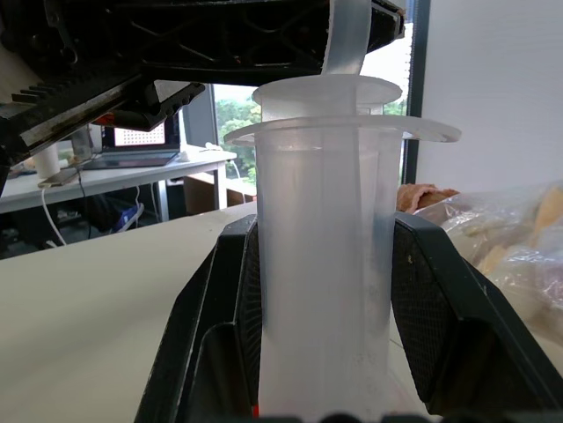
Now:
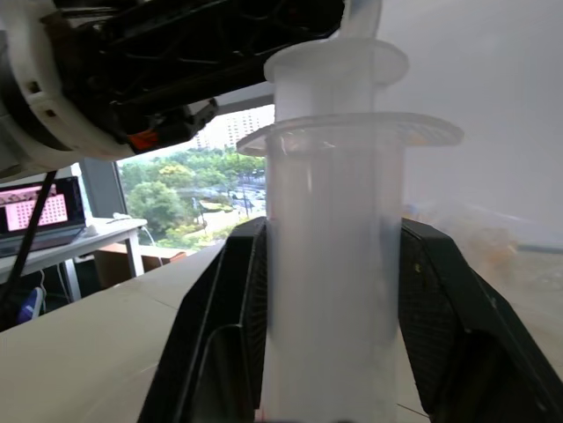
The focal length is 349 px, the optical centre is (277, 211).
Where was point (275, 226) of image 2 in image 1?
moved
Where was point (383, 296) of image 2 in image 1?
moved
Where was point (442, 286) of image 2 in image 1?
on the gripper
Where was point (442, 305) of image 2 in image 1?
on the gripper
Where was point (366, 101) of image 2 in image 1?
moved
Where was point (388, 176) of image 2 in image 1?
moved
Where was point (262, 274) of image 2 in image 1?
on the gripper
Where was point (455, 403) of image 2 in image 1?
on the gripper
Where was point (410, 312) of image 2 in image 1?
on the gripper
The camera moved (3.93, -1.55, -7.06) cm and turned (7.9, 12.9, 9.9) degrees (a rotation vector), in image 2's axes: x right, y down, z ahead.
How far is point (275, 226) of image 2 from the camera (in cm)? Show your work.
In image 1: it moved, so can't triangulate
Estimated depth ≈ 8.7 cm
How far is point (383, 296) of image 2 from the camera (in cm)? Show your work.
In image 1: it moved, so can't triangulate
Estimated depth ≈ 8.2 cm
